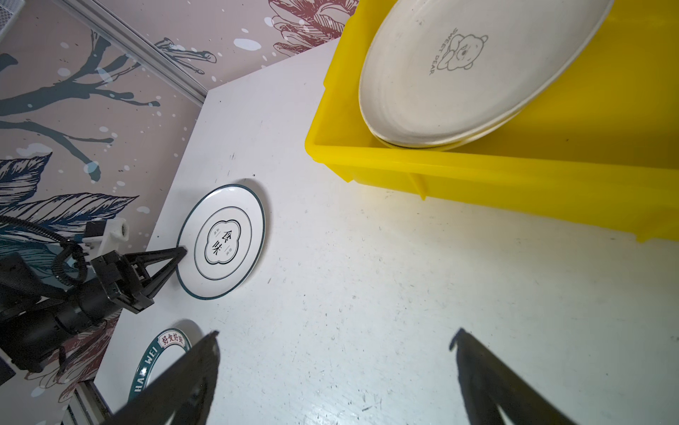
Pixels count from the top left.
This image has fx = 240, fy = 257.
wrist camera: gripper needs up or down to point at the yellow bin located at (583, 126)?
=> up
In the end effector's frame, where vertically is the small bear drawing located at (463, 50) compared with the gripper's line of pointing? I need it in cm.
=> 10.9 cm up
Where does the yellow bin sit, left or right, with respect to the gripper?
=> right
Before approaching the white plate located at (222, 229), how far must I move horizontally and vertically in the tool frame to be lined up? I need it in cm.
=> 20.7 cm left, 14.0 cm down
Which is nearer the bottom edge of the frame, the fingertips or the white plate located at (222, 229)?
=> the fingertips
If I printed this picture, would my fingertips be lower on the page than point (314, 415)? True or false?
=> false
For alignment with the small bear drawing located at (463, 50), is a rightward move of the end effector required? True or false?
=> true
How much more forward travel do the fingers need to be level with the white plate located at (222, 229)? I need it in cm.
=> about 31.4 cm
